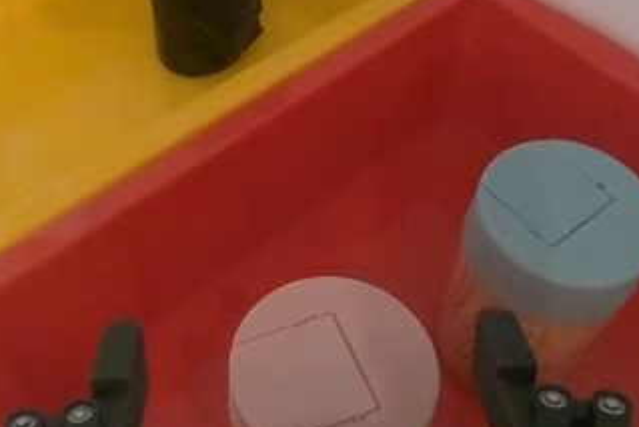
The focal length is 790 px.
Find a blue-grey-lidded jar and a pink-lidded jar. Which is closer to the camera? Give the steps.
Blue-grey-lidded jar: pixel (563, 223), depth ≈ 19.5 cm
Pink-lidded jar: pixel (333, 377), depth ≈ 17.2 cm
Compare the depths: 17.2 < 19.5
Answer: pink-lidded jar
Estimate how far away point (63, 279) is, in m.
0.225
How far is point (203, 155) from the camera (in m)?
0.237
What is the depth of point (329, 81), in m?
0.255
